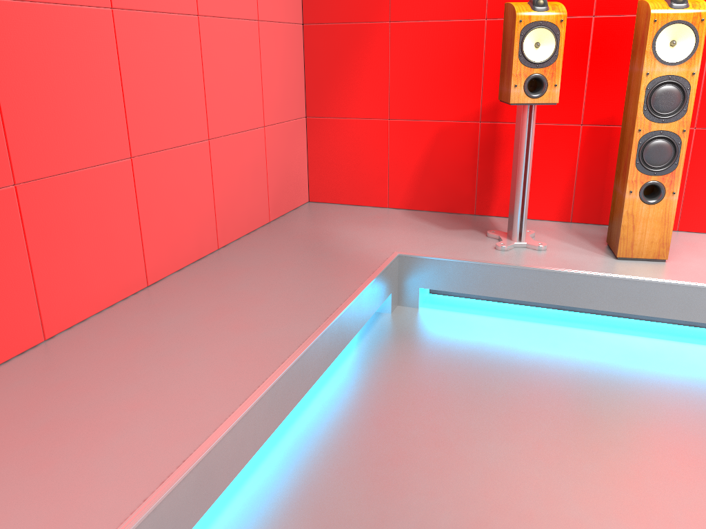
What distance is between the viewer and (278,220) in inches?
130

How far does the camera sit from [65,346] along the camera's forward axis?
1.90 m

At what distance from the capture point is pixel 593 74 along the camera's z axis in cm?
294

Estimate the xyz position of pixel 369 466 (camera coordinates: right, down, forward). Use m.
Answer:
(0.05, 0.57, 1.72)

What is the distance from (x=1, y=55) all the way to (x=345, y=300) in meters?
1.30

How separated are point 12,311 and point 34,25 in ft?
2.75

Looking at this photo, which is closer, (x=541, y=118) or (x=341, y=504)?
(x=341, y=504)

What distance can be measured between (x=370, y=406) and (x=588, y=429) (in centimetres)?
68

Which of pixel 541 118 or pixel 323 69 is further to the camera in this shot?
pixel 323 69

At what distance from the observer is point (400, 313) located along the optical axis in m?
2.72

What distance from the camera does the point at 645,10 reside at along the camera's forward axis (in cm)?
237

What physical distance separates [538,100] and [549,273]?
72 centimetres

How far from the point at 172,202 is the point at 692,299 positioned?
2.07 metres

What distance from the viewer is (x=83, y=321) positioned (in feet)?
6.81

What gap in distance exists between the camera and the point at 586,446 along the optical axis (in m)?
1.80

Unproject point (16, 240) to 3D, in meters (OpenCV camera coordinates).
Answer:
(-0.99, -0.07, 1.79)

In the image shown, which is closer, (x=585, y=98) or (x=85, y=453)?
(x=85, y=453)

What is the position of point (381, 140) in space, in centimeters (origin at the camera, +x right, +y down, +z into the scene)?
(16, -69, 341)

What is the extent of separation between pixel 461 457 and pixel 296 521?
1.69ft

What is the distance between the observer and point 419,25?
3150mm

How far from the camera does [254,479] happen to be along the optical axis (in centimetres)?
167

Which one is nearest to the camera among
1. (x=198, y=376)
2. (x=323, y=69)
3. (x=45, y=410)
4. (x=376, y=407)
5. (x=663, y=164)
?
(x=45, y=410)

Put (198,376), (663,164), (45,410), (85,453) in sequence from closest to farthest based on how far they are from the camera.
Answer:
(85,453), (45,410), (198,376), (663,164)
